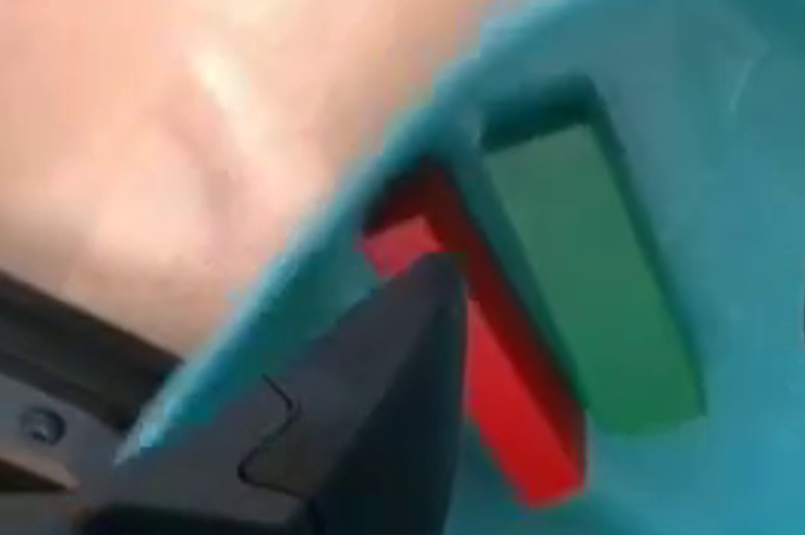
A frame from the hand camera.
The width of the green block is 2.6 cm.
The camera's distance to the green block comes out to 19.9 cm.
In camera coordinates, the red bar has a depth of 20.7 cm.
The straight-line distance between the red bar @ [517, 402] and the green block @ [560, 183] is 4.8 cm.
